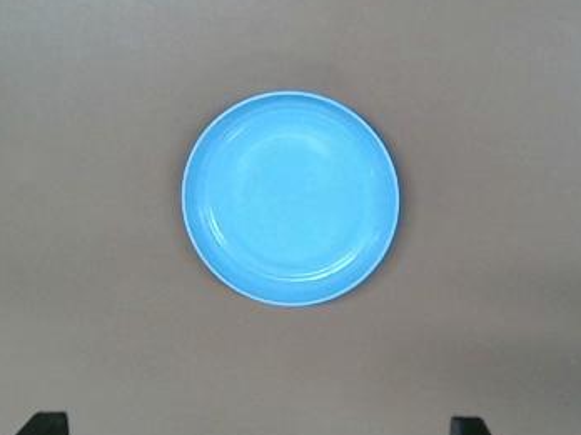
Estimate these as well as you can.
I need to know if the point at 171,420 is closer than 50 cm to the camera. Answer: No
What's the depth of the point at 202,385 in this frame? Answer: 66.3 cm
depth of the point at 444,97 Answer: 57.8 cm
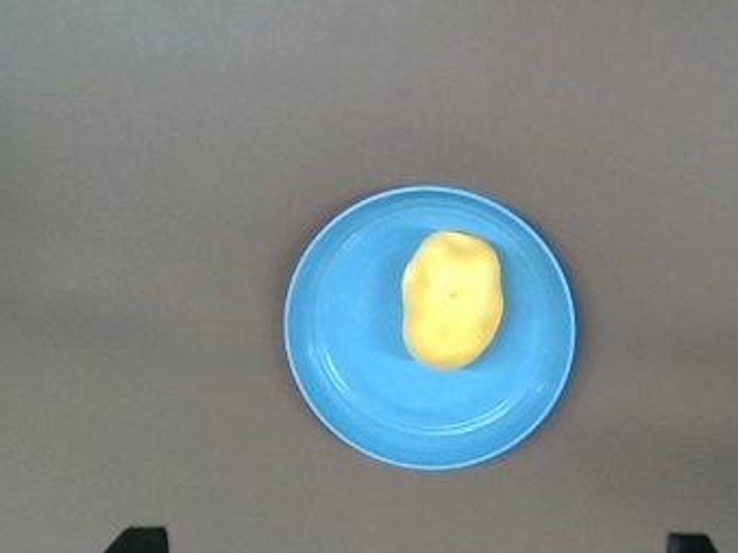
I need to know if the point at 234,231 is closer than 100 cm to the camera. Answer: Yes
What's the depth of the point at 231,482 in this frame? Answer: 64.8 cm
depth of the point at 684,138 Answer: 54.4 cm
